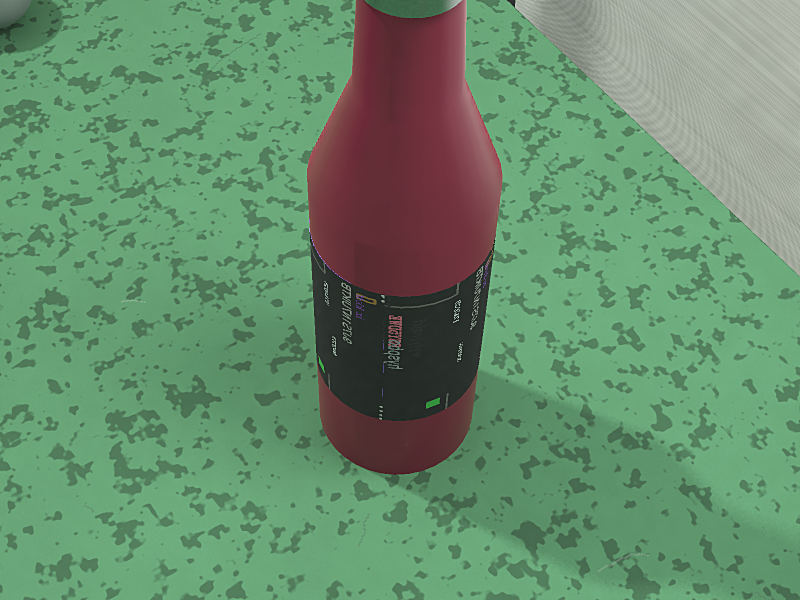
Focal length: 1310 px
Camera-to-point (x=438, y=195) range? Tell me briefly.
About 0.374 metres.
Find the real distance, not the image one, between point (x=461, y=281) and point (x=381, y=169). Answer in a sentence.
I'd say 0.054 metres.
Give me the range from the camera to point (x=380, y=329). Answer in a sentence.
I'd say 0.417 metres.
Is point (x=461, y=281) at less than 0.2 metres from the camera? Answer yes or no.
no
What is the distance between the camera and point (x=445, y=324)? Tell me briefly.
0.419 metres or so.
